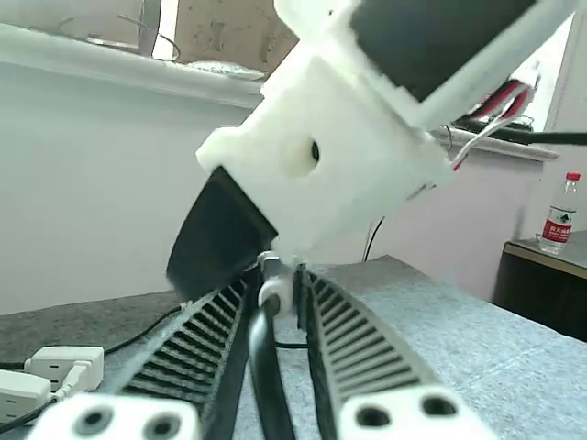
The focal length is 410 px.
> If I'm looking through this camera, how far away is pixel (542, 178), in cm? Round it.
112 cm
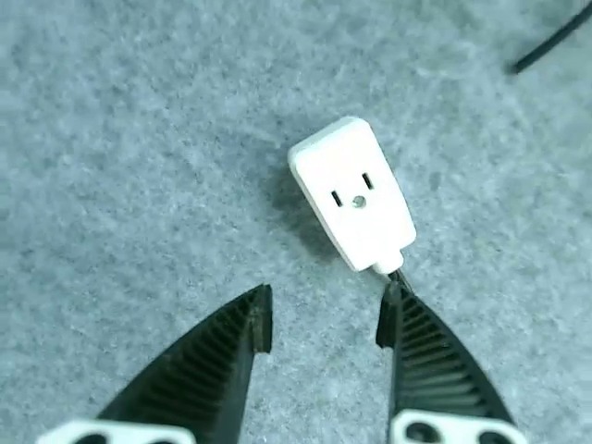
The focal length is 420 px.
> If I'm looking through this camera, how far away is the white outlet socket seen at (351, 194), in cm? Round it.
14 cm
